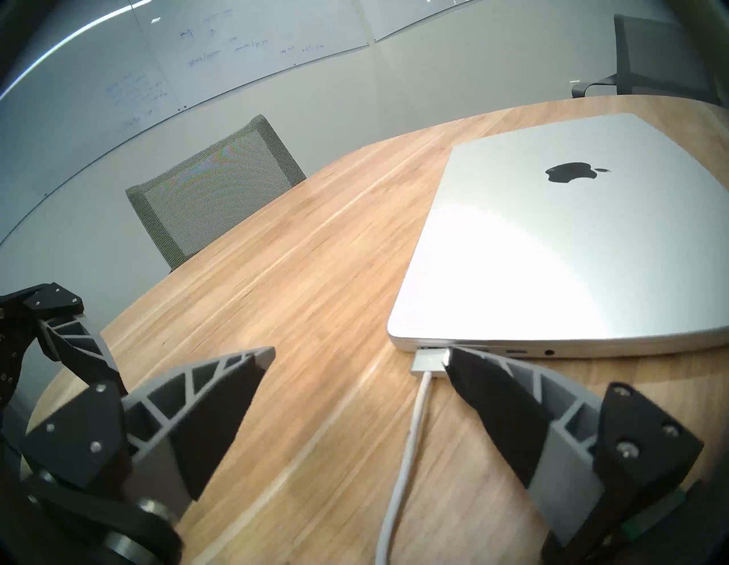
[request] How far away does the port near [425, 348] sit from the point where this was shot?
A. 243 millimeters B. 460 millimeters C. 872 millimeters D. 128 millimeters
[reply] D.
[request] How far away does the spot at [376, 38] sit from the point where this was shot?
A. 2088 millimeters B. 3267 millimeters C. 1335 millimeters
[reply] A.
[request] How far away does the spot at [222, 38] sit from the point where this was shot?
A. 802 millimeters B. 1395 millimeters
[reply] B.
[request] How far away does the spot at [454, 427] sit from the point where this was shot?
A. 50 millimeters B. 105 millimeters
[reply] B.
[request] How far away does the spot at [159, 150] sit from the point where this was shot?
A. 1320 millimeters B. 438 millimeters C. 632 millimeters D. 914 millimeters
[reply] A.
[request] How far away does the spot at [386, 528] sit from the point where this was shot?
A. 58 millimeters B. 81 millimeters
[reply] B.
